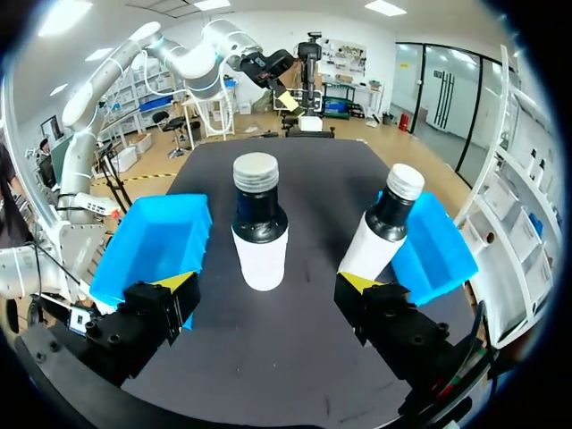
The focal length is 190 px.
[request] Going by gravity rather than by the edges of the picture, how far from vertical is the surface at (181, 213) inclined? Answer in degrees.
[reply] approximately 9 degrees
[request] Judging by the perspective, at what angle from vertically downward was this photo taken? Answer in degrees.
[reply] approximately 45 degrees
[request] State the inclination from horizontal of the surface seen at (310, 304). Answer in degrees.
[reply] approximately 0 degrees
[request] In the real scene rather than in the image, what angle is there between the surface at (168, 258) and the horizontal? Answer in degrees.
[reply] approximately 1 degree
